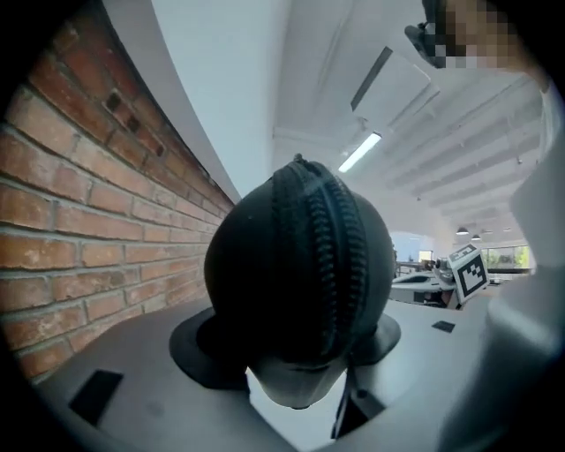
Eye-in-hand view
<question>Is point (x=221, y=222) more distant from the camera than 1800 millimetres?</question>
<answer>Nope.</answer>
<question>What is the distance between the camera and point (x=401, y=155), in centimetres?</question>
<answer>Roughly 210.1 centimetres.</answer>
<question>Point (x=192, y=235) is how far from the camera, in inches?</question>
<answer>Roughly 20.5 inches.</answer>
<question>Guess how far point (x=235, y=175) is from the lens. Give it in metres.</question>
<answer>Roughly 0.605 metres.</answer>
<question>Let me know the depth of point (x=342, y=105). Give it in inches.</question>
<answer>Roughly 55.4 inches.</answer>
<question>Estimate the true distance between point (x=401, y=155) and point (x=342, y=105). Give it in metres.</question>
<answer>Roughly 1.787 metres.</answer>
